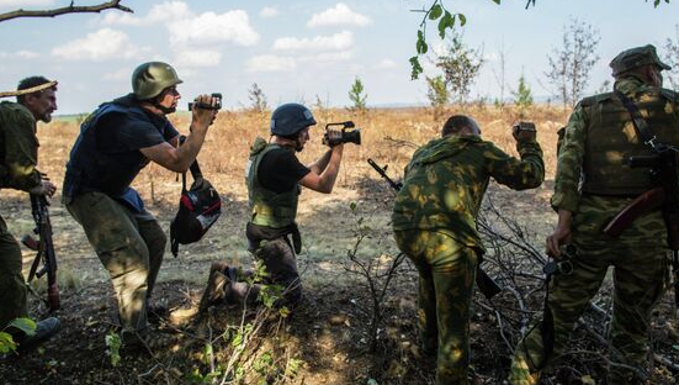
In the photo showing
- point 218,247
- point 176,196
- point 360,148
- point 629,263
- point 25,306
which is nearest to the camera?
point 629,263

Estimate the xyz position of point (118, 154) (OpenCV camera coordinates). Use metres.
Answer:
(-1.48, -0.25, 3.61)

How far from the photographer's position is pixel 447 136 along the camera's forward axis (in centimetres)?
301

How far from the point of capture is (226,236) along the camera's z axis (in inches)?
299

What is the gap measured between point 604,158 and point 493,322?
166 cm

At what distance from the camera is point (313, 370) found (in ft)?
11.8

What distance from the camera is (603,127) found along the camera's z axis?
286 cm

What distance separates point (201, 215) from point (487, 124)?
16500 millimetres

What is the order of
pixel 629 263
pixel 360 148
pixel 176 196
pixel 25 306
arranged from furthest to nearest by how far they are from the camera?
pixel 360 148 → pixel 176 196 → pixel 25 306 → pixel 629 263

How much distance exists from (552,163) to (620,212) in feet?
31.9

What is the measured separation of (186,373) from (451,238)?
83.5 inches

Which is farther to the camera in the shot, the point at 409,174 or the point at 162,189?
the point at 162,189

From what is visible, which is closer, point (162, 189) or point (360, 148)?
point (162, 189)

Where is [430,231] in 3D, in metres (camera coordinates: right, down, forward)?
(0.48, 0.21, 2.82)

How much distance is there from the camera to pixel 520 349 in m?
2.94

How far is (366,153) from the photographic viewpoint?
13.2m

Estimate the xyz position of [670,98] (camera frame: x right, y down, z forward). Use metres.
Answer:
(1.73, -0.49, 2.79)

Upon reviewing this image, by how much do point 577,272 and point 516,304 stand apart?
4.78 ft

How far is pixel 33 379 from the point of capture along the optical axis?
3666 mm

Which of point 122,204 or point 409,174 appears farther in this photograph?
point 122,204

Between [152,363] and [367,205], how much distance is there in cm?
582

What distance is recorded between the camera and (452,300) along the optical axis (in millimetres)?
2814

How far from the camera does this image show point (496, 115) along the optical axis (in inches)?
822
